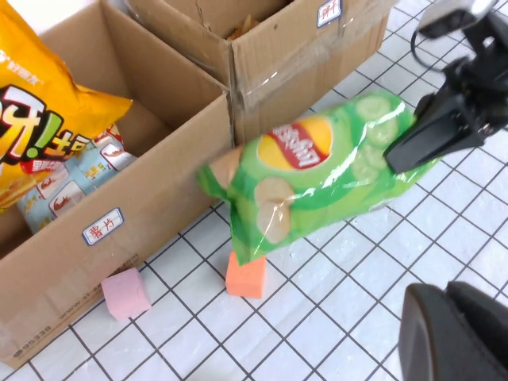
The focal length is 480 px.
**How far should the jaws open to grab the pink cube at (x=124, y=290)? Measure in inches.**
1.5

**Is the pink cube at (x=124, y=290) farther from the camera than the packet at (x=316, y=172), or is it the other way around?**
pink cube

